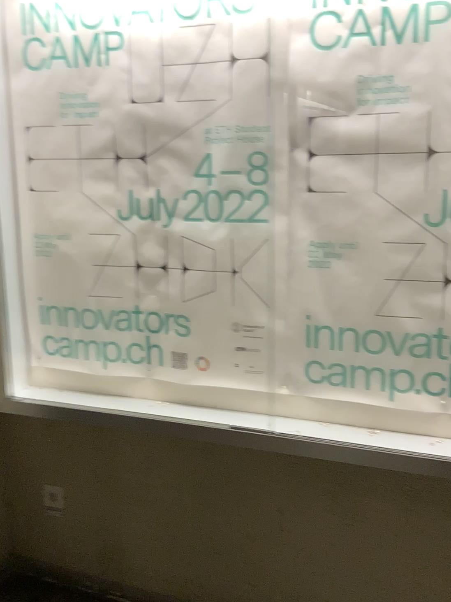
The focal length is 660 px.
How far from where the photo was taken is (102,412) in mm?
2132

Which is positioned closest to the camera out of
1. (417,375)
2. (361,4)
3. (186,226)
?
(361,4)

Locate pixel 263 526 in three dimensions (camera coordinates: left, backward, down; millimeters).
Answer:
(-122, -2152, 722)

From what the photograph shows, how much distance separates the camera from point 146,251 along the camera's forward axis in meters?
2.06

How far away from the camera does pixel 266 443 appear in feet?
6.46

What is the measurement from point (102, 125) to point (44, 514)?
1439 millimetres

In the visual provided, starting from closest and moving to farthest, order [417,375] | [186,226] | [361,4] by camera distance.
[361,4], [417,375], [186,226]

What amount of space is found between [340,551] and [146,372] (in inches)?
32.2

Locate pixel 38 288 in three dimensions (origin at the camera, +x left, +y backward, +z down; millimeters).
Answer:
(635, -2225, -41)

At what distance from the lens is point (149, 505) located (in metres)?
2.29

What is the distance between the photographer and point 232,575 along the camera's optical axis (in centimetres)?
223

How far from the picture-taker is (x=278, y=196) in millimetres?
1874

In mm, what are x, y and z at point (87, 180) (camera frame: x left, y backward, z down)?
(438, -2075, -382)

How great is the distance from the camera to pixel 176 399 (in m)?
2.13

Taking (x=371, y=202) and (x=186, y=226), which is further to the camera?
(x=186, y=226)

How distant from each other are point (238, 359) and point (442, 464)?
0.64m

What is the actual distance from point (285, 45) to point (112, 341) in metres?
1.06

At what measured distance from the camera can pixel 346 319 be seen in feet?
6.16

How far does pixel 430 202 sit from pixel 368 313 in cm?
35

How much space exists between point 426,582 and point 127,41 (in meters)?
1.83

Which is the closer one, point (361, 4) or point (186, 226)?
point (361, 4)

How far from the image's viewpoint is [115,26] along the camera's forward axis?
1.94m
